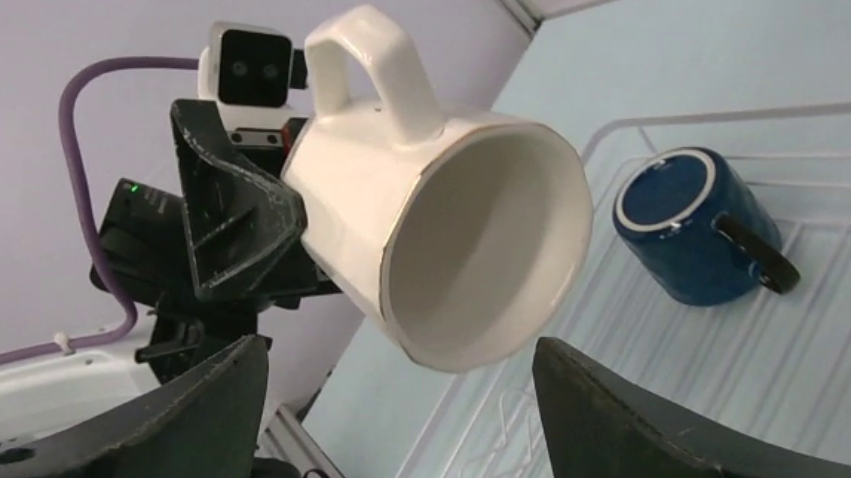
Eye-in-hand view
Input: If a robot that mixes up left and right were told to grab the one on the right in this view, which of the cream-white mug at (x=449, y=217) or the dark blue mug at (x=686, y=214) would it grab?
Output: the cream-white mug
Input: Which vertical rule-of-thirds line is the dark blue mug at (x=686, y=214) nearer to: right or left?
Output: right
